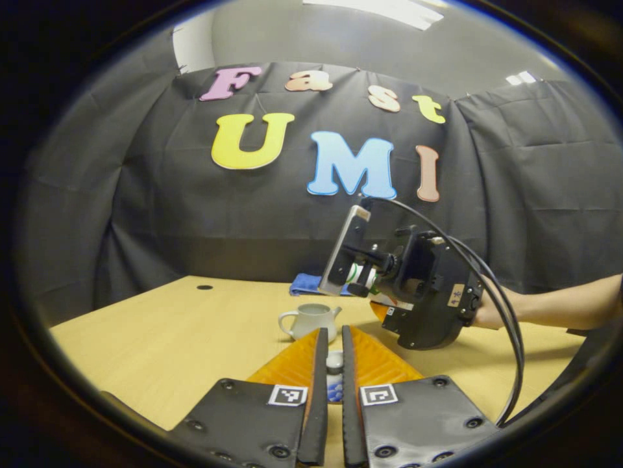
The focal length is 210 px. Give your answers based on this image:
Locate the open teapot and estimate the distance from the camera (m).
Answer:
[311, 320], 0.326 m

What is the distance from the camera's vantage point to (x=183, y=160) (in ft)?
2.40

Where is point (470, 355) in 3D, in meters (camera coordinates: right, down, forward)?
(0.273, 0.243, 0.219)

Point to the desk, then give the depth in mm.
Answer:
(174,338), 290 mm

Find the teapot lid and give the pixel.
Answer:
(335,359)

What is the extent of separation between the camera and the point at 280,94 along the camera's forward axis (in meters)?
0.85

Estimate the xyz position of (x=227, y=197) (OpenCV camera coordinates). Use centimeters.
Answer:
(-33.0, -16.3, 75.5)

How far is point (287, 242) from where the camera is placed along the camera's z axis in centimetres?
78.2

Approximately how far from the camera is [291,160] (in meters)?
0.79

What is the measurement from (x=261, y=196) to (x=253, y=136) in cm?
32.3

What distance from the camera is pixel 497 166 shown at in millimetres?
729

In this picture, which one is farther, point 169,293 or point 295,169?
point 295,169

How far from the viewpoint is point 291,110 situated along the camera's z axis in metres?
0.83

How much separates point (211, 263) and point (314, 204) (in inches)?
19.70

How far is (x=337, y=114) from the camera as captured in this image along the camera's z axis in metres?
0.85

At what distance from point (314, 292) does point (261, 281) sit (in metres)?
0.25

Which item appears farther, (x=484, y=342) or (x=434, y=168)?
(x=434, y=168)

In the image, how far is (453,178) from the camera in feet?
2.77

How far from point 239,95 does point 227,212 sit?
738 millimetres

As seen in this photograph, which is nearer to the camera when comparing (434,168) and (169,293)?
(169,293)
